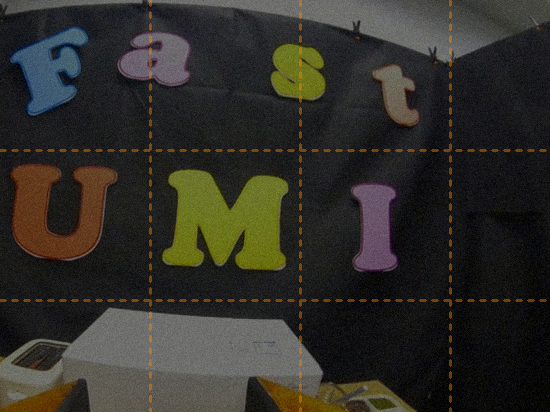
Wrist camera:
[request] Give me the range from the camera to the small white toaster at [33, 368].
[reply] 393 millimeters
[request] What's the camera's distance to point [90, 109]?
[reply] 839 millimeters
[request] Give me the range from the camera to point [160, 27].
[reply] 937 millimeters
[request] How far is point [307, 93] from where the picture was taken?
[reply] 1039 millimeters
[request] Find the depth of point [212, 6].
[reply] 997 millimeters
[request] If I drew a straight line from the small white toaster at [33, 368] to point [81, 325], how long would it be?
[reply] 384 millimeters
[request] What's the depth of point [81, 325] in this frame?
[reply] 751 millimeters
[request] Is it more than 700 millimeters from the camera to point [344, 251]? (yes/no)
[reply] Yes
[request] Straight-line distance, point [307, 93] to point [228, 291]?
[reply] 736 millimeters
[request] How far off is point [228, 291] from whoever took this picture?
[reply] 874 millimeters
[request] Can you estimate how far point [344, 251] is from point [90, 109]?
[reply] 887 millimeters
